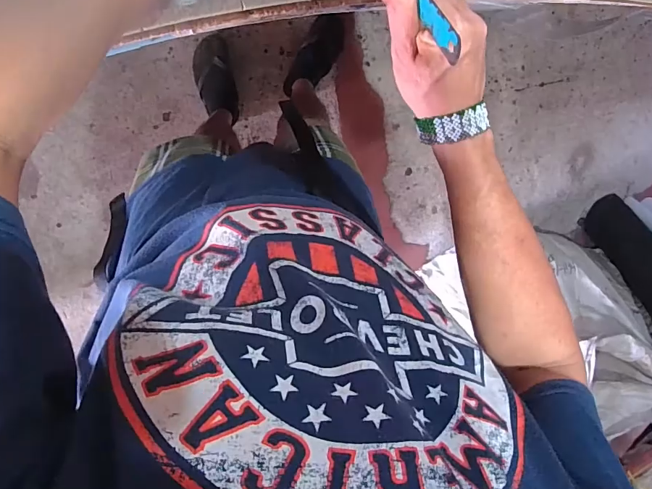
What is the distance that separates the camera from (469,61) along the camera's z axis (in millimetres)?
285

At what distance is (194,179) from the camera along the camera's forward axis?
1.557 ft

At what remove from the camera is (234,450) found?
16.3 centimetres

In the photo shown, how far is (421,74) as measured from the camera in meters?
0.293

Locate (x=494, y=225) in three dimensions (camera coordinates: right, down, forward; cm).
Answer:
(12.9, -1.3, 32.5)

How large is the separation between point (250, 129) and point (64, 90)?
3.467 feet

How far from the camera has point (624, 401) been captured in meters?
1.134

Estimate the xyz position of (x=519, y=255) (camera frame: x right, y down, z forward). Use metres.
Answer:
(0.154, 0.012, 0.332)

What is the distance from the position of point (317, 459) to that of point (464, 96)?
0.258m

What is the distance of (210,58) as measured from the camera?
1.082m

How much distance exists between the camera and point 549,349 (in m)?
0.326

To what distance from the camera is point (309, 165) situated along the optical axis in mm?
531

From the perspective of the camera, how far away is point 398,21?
28.9cm

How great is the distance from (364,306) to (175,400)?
5.26 inches

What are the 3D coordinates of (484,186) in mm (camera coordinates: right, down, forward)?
(120, -42, 322)
